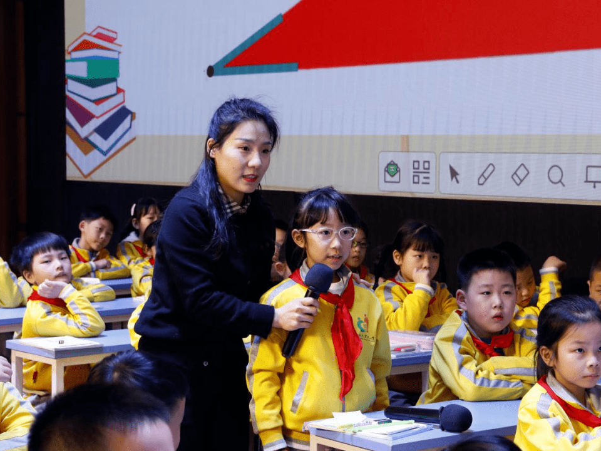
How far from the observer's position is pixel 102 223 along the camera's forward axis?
18.8ft

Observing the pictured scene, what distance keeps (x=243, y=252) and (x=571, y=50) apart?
6.28 ft

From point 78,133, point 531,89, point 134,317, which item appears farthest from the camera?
point 78,133

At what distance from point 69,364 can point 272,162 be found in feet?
5.57

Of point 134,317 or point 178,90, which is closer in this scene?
point 134,317

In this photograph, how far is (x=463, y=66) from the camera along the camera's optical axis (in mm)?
3781

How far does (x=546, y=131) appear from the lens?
3.52 meters

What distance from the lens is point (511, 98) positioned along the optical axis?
11.9 ft

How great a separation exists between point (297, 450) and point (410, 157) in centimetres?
191

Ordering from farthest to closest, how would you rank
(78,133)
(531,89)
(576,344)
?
(78,133) → (531,89) → (576,344)

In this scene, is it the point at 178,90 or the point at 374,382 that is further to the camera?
the point at 178,90

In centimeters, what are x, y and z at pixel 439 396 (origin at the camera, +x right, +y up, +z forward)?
(45, -55, 282)

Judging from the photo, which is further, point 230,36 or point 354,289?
point 230,36

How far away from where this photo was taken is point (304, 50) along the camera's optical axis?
4.41 m

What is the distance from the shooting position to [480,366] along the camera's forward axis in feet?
8.86

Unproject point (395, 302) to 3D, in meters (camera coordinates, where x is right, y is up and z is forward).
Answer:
(0.42, -0.34, 3.88)

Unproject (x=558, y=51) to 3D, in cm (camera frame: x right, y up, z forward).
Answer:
(102, 69, 346)

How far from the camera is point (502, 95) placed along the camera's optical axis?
3668mm

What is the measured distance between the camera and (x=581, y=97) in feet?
11.2

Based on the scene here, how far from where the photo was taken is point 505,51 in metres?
3.64

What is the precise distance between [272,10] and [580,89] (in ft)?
5.77

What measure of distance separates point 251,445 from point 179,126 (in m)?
2.50

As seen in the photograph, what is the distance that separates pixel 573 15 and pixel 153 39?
105 inches
